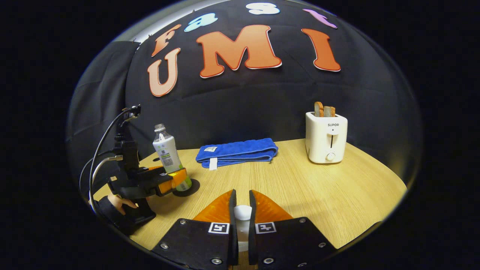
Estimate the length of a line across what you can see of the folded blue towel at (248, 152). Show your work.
Real size ≈ 34.9 cm
Edge pixels: (195, 159), (278, 149)
Size in the image = √((278 − 195)² + (159 − 149)²) = 84 px
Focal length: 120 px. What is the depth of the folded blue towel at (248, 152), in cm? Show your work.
Depth = focal length × real size ÷ size in the image = 120 × 34.9 ÷ 84 = 49.9 cm
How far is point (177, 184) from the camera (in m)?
0.236
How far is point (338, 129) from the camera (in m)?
0.260
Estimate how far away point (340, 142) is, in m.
0.268
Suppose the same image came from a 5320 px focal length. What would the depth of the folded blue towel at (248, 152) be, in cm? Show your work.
Depth = focal length × real size ÷ size in the image = 5320 × 34.9 ÷ 84 = 2210.3 cm
